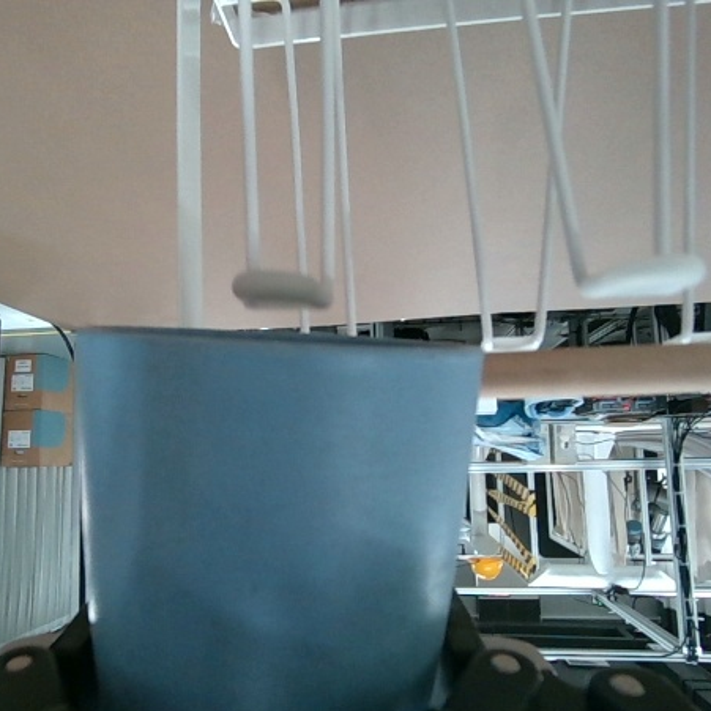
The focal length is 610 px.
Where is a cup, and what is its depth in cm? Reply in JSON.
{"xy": [275, 538], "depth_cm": 9.0}
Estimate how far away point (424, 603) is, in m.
0.106
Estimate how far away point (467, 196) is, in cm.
43.4
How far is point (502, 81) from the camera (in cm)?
31.8
